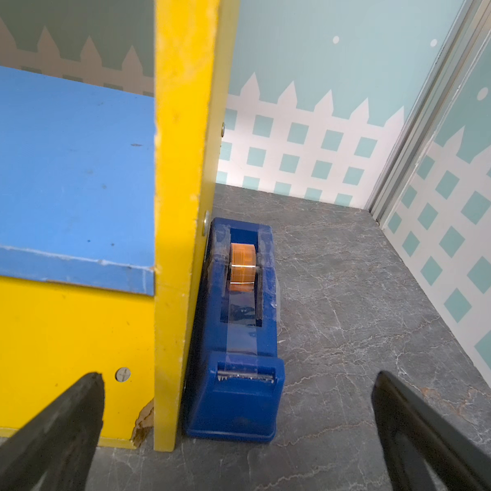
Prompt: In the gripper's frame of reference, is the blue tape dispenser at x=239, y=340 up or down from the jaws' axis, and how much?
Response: 4.7 centimeters down

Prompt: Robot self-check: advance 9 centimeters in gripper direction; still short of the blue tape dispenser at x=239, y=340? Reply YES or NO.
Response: NO

